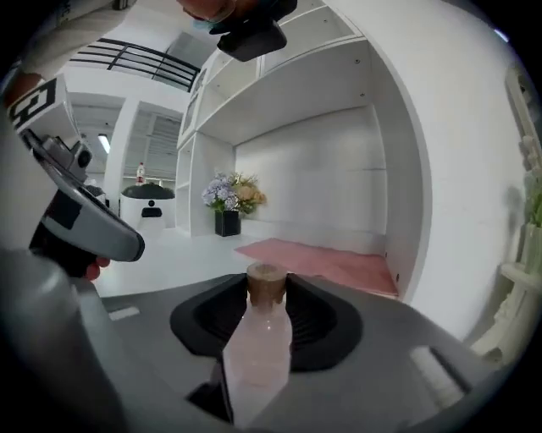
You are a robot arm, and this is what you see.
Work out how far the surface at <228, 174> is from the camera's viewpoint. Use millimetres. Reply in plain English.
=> It's roughly 639 mm from the lens.
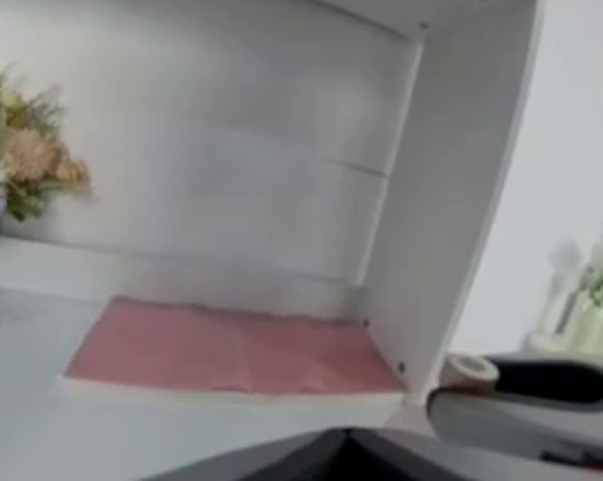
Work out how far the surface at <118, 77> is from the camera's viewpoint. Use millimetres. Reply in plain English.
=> It's roughly 413 mm from the lens.
